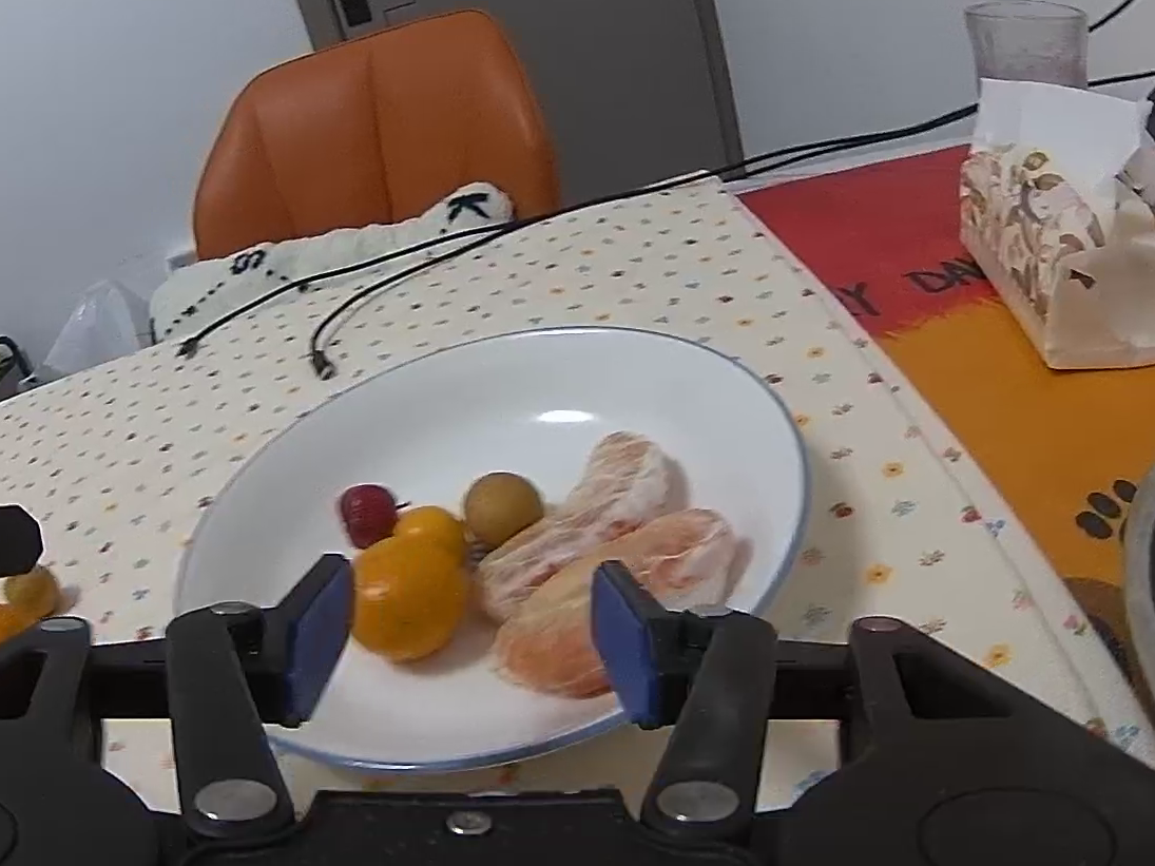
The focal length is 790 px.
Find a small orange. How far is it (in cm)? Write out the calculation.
Pixel: (407, 585)
Edge pixels: (410, 661), (412, 538)
Size in pixels = √((412 - 410)² + (661 - 538)²) = 123 px
True size ≈ 3.7 cm
Depth = focal length · true size / size in pixels = 790 · 3.7 / 123 = 23.8 cm
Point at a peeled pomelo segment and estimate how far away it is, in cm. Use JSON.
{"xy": [624, 486], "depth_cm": 25.0}
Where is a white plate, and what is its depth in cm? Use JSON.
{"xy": [525, 400], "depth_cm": 32.5}
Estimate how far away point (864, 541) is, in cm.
22.9
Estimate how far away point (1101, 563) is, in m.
0.186
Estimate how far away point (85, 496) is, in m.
0.412
